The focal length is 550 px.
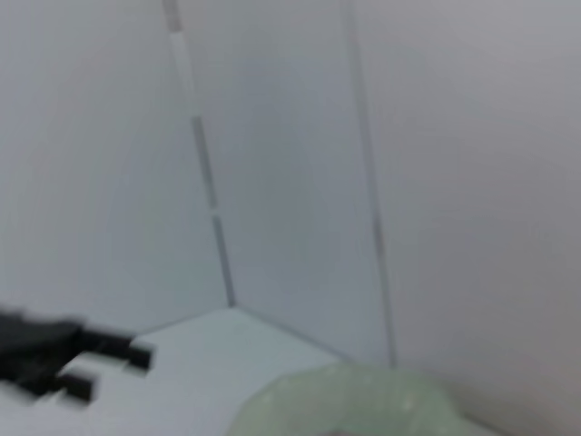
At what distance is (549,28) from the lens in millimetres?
404

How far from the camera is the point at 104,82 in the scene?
832mm

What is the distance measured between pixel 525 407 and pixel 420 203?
0.214 meters

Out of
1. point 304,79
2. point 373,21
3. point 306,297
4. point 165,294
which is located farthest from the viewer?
point 165,294

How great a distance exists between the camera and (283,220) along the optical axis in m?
0.780

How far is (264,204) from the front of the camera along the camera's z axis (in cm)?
81.1

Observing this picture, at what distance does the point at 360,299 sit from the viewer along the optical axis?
26.87 inches

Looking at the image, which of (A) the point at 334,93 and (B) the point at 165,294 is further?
(B) the point at 165,294

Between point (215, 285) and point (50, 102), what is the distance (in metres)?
0.400

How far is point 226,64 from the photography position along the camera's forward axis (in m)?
0.787

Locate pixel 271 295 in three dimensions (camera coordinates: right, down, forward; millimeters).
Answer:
(-39, 121, 868)

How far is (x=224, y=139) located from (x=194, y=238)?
19.4 cm

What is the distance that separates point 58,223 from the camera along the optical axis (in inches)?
32.61

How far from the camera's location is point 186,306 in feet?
3.146

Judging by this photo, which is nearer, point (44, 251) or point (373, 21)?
point (373, 21)

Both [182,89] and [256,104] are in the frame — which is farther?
[182,89]

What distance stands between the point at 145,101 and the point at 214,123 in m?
0.114

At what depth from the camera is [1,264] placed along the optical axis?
795 millimetres

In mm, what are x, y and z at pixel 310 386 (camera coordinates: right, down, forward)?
(16, 182, 601)

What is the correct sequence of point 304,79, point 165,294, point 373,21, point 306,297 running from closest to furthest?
point 373,21
point 304,79
point 306,297
point 165,294

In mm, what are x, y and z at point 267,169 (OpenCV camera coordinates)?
(-42, -71, 779)

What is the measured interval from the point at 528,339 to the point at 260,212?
17.26 inches

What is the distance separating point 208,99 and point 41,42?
242 millimetres
